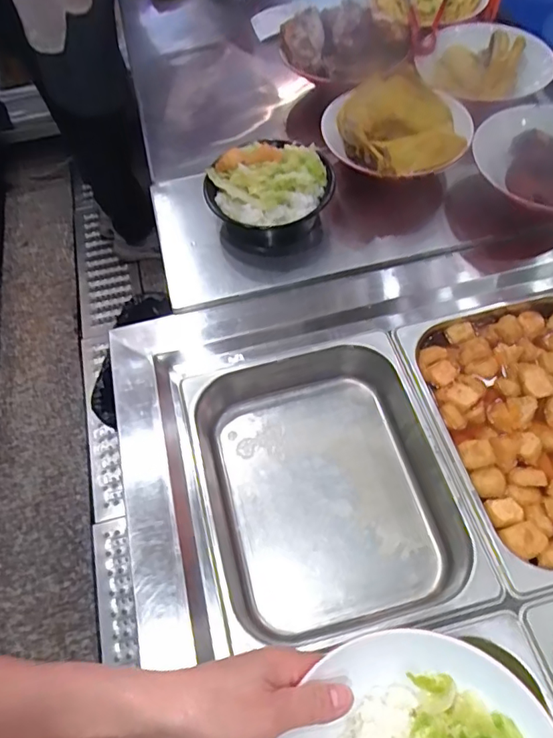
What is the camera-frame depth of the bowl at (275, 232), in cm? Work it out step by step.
Edges: (202, 188), (336, 188)
Actual size across the view ≈ 17.4 cm
Size in pixels = 336 - 202 = 134 px
Focal length ≈ 530 px
Depth = focal length × actual size / size in pixels = 530 × 17.4 / 134 = 68.8 cm
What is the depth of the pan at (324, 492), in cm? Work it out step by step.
Edges: (301, 353), (367, 626)
Actual size across the view ≈ 31.1 cm
Size in pixels = √((367 - 301)² + (626 - 353)²) = 281 px
Depth = focal length × actual size / size in pixels = 530 × 31.1 / 281 = 58.7 cm
